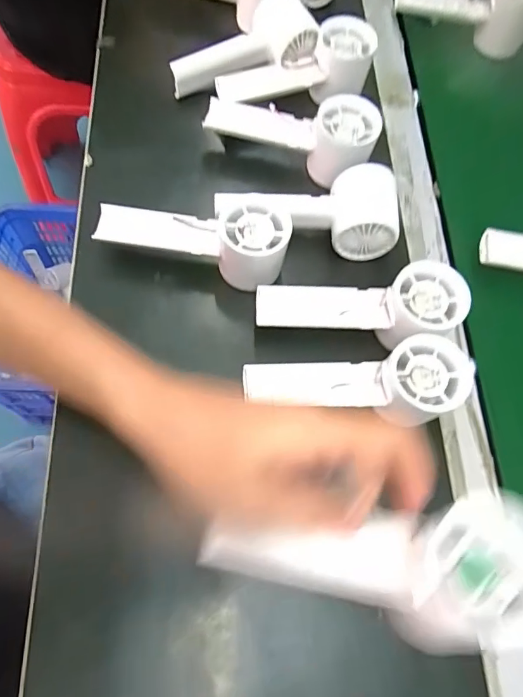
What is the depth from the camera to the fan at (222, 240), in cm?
36.9
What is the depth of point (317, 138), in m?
0.39
